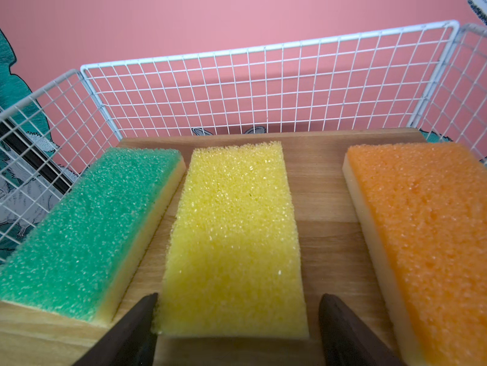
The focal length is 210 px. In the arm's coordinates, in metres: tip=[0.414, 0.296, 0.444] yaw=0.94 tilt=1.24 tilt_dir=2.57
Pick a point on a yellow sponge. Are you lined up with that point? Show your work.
Yellow sponge: at (448, 229)
Where the gripper would land if lowered straight down: (235, 307)
Offset right in the image ≈ 0.103 m
Offset up in the image ≈ 0.024 m
Image right, in the arm's axes = (cos(yaw), sin(yaw)) = (cos(0.94), sin(0.94)) = (0.590, 0.808)
Image up, in the arm's axes = (-sin(yaw), cos(yaw)) = (-0.808, 0.590)
Move = offset right × image right + offset up × image up = 0.103 × (0.590, 0.808) + 0.024 × (-0.808, 0.590) = (0.041, 0.097) m
New position = tip + move = (0.414, 0.296) + (0.041, 0.097) = (0.455, 0.393) m
Distance to move = √(0.041² + 0.097²) = 0.105 m
Lined up (within 0.02 m)? 0.105 ≥ 0.02, so no
